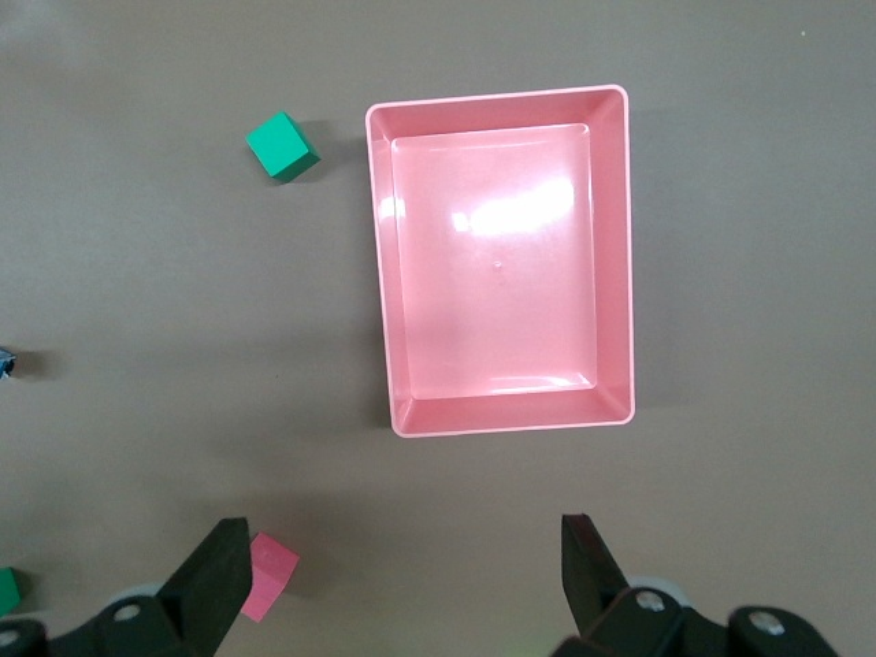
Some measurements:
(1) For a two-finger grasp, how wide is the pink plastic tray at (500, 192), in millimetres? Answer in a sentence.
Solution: For the pink plastic tray at (500, 192), the width is 245 millimetres.
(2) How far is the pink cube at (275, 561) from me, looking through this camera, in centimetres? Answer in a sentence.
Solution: In this image, the depth of the pink cube at (275, 561) is roughly 63.3 centimetres.
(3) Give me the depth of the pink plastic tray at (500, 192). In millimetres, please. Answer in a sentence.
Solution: Along the camera's viewing axis, the pink plastic tray at (500, 192) is 588 millimetres out.
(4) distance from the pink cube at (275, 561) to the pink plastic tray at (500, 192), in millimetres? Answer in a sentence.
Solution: The distance separating the pink cube at (275, 561) and the pink plastic tray at (500, 192) is roughly 508 millimetres.
